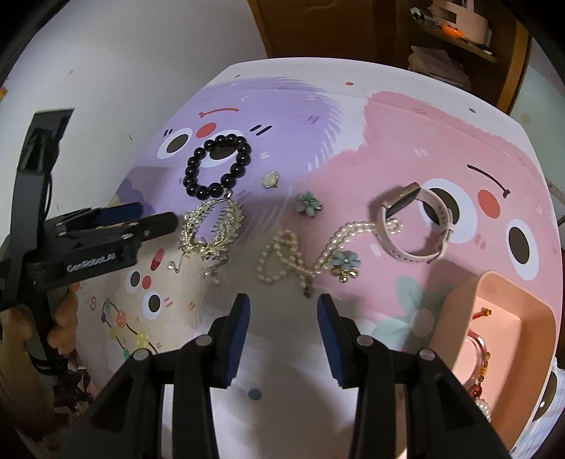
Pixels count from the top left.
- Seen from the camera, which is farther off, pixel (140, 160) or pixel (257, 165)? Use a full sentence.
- Between pixel (140, 160) and pixel (257, 165), the greater distance from the camera belongs to pixel (140, 160).
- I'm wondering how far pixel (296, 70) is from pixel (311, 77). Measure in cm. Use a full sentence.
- The real-world distance between pixel (311, 77) and pixel (296, 70) is approximately 5 cm.
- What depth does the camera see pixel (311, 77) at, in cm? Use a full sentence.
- The camera sees pixel (311, 77) at a depth of 28 cm.
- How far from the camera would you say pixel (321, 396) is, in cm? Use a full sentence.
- Seen from the camera, pixel (321, 396) lies at a depth of 13 cm.
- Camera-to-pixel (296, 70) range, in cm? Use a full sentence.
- In this image, the depth of pixel (296, 70) is roughly 30 cm.
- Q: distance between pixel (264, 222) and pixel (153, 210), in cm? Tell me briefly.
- Straight-line distance, pixel (264, 222) to pixel (153, 210): 15 cm.
